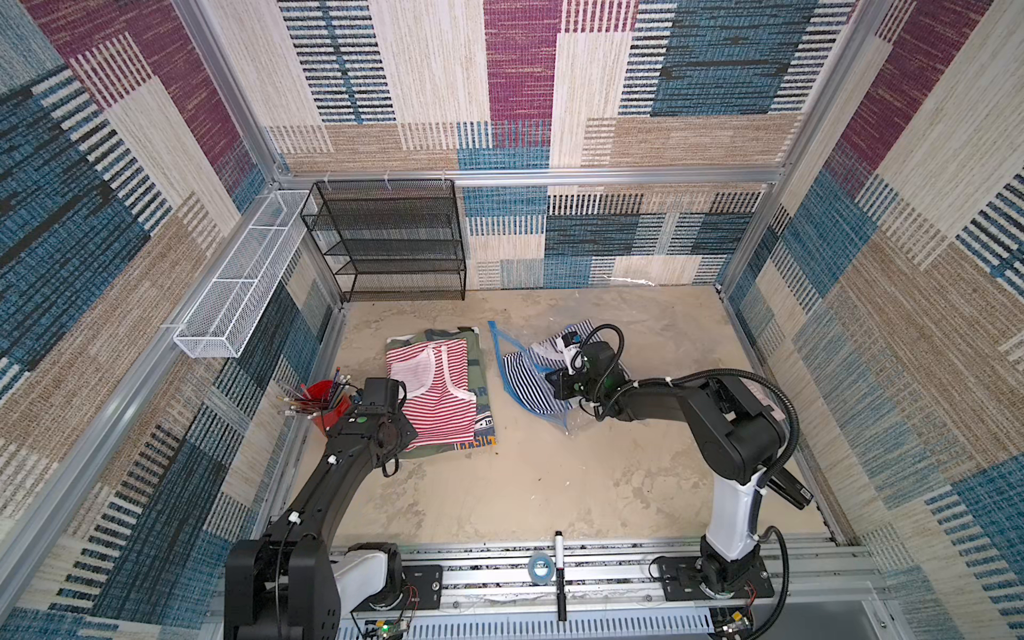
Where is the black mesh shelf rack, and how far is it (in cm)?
(379, 236), 111.1 cm
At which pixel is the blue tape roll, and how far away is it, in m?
(540, 561), 0.776 m
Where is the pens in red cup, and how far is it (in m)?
(304, 406), 0.871 m
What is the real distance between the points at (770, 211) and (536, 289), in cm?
65.1
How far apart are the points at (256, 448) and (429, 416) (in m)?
0.37
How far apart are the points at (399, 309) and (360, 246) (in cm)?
20.5
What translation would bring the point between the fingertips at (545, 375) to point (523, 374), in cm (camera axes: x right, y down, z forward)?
-5.3, 0.2, 4.4
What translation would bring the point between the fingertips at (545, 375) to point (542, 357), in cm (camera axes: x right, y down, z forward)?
-0.2, -4.2, 6.9
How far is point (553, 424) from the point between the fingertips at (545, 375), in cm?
12.4
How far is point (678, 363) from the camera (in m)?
1.05
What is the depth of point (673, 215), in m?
1.08
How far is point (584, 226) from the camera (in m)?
1.11
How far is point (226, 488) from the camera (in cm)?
78.8
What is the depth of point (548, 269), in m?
1.21
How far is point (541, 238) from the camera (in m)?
1.13
